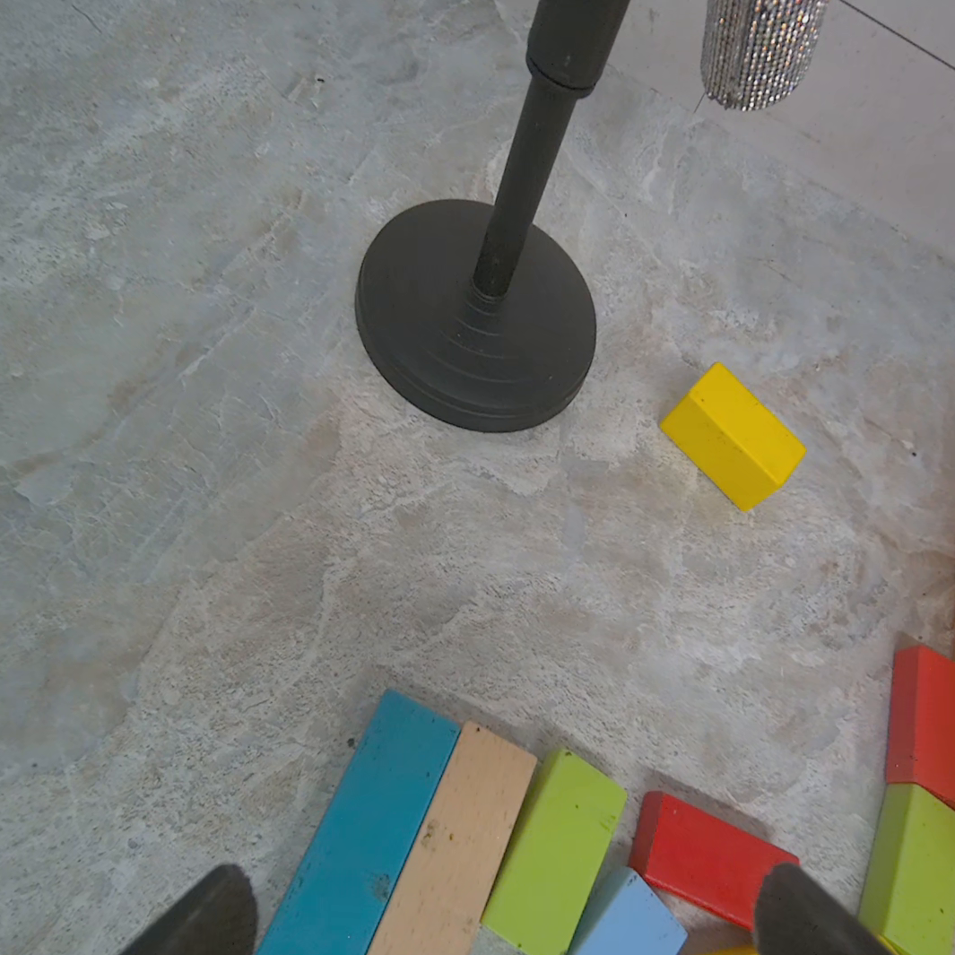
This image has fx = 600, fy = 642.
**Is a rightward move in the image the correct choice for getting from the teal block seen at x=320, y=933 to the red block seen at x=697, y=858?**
Yes.

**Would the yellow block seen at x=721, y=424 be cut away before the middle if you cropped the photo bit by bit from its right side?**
Yes.

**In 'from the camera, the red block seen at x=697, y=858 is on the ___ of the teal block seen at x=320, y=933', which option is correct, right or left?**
Right.

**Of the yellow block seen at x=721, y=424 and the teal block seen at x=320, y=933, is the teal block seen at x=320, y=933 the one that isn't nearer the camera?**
No.

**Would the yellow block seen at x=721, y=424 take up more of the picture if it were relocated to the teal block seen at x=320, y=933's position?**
Yes.

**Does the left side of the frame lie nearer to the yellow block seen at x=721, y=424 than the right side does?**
No.

